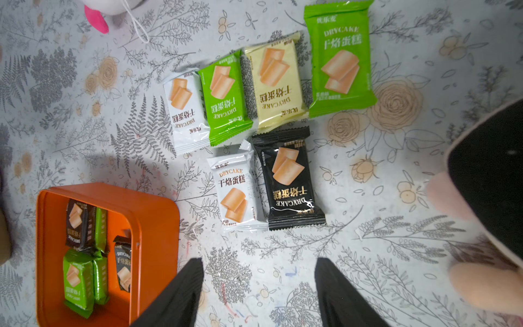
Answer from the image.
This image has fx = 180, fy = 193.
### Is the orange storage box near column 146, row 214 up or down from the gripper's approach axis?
down

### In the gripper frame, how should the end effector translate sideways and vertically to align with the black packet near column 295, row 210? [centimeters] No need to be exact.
right by 3 cm / down by 2 cm

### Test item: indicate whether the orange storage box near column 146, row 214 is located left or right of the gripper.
left

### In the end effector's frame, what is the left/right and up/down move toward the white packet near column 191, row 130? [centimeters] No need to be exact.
left by 8 cm / up by 3 cm

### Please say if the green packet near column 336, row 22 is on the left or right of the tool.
right

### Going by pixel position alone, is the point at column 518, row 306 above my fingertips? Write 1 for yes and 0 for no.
0

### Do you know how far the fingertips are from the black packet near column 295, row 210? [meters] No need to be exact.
0.08 m

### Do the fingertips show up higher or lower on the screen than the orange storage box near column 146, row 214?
lower

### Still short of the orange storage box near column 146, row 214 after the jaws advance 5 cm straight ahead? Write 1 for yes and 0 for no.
1

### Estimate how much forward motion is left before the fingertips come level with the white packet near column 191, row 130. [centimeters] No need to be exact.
14 cm

